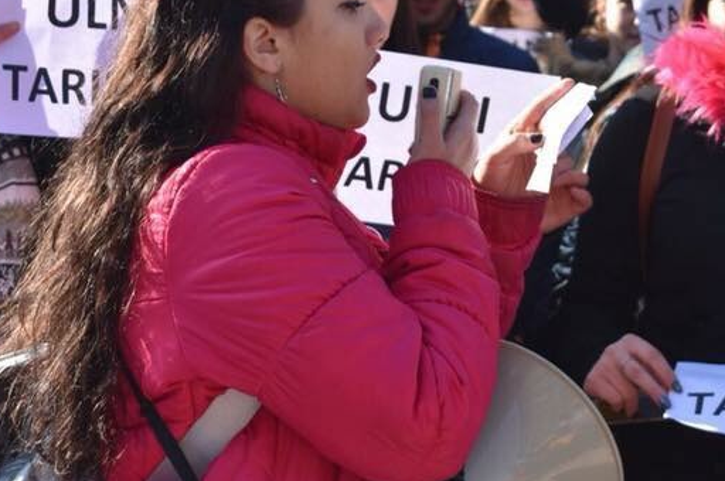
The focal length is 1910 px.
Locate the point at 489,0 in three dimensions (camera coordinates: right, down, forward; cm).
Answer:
(53, -100, 790)

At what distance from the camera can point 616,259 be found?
3386mm

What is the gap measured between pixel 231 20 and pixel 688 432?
1249 millimetres

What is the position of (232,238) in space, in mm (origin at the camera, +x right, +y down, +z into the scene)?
(-158, -3, 2325)

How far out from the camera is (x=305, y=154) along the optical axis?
252 centimetres

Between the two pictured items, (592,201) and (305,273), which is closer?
(305,273)

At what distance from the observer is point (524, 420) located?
8.67 ft

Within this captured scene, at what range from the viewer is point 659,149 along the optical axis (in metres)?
3.36

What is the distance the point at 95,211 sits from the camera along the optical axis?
8.18 feet

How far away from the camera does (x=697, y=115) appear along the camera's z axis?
3.34 metres

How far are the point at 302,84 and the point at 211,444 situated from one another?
19.2 inches

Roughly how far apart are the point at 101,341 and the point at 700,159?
1.31 m

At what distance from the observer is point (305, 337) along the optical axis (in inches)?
90.6

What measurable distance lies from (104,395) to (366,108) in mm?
518

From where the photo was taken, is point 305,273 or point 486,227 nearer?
point 305,273

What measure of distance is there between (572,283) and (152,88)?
3.86 feet

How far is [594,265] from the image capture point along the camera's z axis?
340 cm

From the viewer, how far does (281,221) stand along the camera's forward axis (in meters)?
2.34

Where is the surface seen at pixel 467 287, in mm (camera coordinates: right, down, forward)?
(133, 60, 2422)

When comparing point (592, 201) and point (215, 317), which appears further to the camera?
point (592, 201)

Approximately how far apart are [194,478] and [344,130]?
1.67ft
